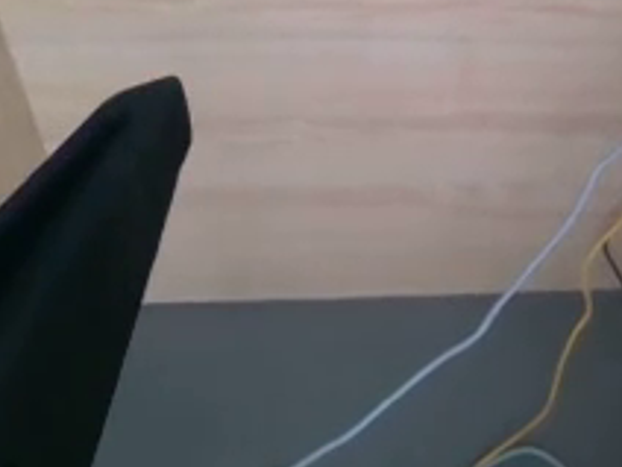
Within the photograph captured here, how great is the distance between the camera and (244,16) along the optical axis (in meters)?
0.881

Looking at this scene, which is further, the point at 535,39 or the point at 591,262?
the point at 591,262

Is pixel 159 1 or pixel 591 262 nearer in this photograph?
pixel 159 1

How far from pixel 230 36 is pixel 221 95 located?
0.245 ft

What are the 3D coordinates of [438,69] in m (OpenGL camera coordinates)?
(0.118, 0.154, -0.914)

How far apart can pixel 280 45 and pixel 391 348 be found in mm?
410

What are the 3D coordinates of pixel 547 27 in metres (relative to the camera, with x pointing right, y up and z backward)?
(0.213, 0.187, -0.867)

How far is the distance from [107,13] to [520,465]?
0.629 meters

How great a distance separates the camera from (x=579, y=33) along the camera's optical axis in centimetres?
87.0

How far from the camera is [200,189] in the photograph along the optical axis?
41.84 inches

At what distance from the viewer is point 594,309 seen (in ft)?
3.759

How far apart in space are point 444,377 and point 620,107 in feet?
1.239

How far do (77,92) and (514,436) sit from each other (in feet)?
1.903

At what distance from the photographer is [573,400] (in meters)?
1.094

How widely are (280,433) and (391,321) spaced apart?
177 mm

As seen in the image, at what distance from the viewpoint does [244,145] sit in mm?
1009

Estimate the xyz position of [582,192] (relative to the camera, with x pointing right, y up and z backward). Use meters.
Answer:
(0.292, 0.042, -1.038)

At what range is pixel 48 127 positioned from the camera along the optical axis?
996 mm

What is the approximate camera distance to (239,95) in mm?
957

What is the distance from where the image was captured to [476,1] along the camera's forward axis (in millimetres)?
849
